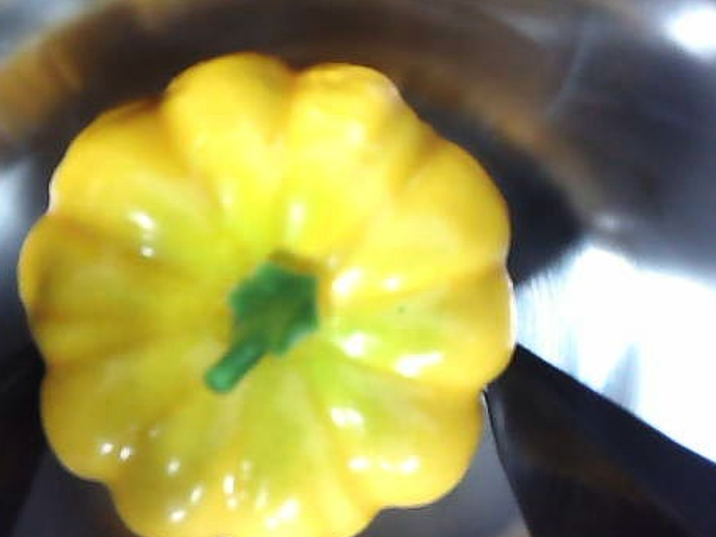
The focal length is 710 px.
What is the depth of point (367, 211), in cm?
10.4
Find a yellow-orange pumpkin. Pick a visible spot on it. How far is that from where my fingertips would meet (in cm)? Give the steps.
Where the fingertips would meet: at (274, 358), depth ≈ 12.3 cm
Yellow-orange pumpkin: at (273, 299), depth ≈ 10.1 cm
Forward = object depth - fingertip depth = 10.1 - 12.3 = -2.2 cm
Right of the fingertips ≈ 0.0 cm
Down from the fingertips ≈ -1.4 cm
Total distance = √(forward² + right² + down²) = √((-2.2)² + 0.0² + (-1.4)²) = 2.6 cm
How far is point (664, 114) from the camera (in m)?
0.13
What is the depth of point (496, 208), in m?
0.10
